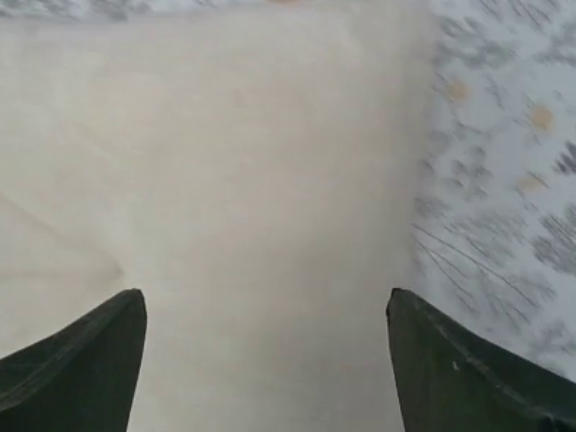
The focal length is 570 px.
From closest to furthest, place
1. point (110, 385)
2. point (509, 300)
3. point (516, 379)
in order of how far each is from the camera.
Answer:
point (516, 379) → point (110, 385) → point (509, 300)

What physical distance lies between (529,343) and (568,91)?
0.552 feet

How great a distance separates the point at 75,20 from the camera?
0.430 meters

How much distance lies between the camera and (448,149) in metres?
0.387

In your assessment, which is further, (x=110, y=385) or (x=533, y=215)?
(x=533, y=215)

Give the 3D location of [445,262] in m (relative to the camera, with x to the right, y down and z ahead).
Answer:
(0.104, 0.031, 0.377)

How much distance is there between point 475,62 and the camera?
39.3 cm

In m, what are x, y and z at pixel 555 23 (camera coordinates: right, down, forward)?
(0.180, -0.130, 0.388)

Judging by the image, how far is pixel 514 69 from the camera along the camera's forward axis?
388 millimetres

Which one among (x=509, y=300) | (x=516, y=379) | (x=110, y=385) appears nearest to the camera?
(x=516, y=379)

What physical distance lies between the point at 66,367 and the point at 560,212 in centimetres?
35.3

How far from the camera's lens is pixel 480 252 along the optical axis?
374mm

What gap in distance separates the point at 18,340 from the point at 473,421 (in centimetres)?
39.8

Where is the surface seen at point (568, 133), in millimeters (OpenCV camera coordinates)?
(184, -54, 377)

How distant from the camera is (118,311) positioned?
12.4cm

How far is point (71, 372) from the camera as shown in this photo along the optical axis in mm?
92

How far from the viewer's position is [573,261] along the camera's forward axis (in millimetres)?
365

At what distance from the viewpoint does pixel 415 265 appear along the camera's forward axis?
37.9 centimetres

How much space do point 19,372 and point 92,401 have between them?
20 mm

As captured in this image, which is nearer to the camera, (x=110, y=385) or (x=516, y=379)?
(x=516, y=379)

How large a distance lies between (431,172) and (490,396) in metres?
0.318

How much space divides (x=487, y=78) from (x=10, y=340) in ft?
1.275

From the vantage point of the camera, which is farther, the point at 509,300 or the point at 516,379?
the point at 509,300
